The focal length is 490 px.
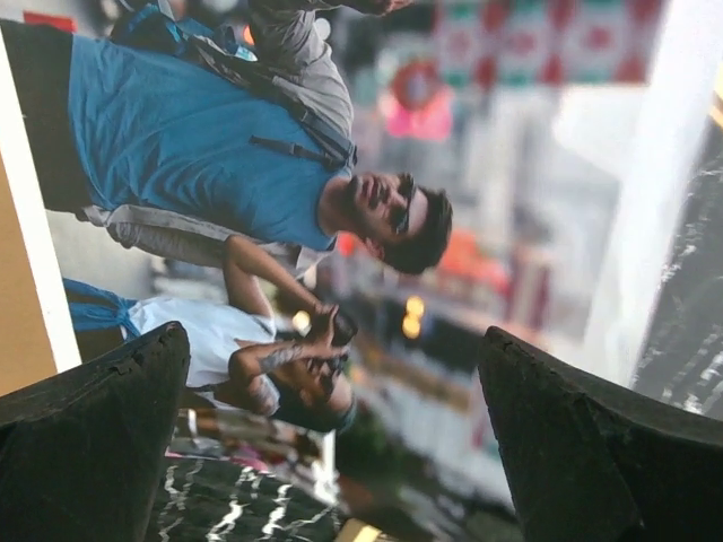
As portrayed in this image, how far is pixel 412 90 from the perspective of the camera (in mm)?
181

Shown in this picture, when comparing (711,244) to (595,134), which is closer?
(595,134)

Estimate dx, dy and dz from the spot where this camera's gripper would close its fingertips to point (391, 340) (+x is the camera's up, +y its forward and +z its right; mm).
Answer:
(-12, 69, 22)

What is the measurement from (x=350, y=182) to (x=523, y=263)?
0.078 m

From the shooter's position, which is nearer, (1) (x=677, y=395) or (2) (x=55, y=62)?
(2) (x=55, y=62)

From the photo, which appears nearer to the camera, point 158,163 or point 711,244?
point 158,163

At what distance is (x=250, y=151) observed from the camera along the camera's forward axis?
0.221 metres

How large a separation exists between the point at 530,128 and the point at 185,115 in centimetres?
14.9

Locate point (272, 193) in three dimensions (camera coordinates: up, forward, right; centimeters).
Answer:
(3.6, 22.6, -4.1)

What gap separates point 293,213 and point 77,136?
114 millimetres

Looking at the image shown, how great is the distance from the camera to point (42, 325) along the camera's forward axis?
273 mm

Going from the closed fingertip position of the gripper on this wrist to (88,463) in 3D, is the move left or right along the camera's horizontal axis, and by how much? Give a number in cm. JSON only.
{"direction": "left", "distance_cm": 4.2}

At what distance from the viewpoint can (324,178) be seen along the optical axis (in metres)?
0.213

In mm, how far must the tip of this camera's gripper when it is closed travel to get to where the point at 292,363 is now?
113

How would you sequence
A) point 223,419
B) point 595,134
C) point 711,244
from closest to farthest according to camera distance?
1. point 595,134
2. point 223,419
3. point 711,244

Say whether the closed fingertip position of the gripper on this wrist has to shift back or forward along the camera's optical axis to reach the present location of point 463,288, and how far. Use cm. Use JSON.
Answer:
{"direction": "forward", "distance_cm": 4.1}

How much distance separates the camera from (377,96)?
18.9cm

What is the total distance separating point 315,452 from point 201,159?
0.543 ft

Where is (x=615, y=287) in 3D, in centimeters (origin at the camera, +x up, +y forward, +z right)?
(-0.5, 16.0, 8.1)

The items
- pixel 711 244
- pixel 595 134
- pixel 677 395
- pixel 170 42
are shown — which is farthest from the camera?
pixel 677 395

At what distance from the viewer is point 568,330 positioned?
6.73 inches

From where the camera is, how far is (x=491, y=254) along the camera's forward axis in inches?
7.12

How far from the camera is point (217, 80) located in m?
0.211

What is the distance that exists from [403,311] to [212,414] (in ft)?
0.494

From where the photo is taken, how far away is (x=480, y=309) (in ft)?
0.618

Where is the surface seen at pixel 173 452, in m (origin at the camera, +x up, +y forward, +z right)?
(-0.122, 0.321, -0.127)
